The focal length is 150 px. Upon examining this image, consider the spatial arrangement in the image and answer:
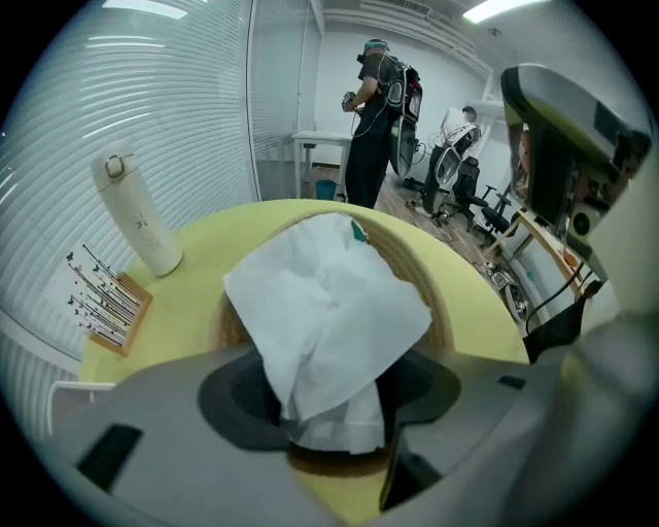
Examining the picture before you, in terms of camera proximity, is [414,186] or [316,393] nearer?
[316,393]

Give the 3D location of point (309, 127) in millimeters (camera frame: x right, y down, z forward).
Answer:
(-268, -1705, 1618)

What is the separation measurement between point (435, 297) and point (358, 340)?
0.09 m

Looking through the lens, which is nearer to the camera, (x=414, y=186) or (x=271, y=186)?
(x=271, y=186)

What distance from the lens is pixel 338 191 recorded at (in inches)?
61.41

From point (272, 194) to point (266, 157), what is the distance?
279 mm

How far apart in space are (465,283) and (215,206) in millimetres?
794

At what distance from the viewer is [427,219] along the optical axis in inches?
70.82

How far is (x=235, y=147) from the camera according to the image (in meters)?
0.54

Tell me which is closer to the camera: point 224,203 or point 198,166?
point 198,166

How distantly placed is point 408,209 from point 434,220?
0.38 m

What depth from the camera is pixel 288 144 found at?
1.15 metres

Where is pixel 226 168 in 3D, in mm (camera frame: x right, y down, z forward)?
(-433, -383, 518)

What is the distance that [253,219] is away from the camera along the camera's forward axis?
0.29 metres

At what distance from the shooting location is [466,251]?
1.48 metres

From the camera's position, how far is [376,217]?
1.112 ft

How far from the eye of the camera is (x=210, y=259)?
21.2 centimetres

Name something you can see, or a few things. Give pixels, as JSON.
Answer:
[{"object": "box", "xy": [418, 261]}, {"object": "tissue", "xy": [331, 308]}]
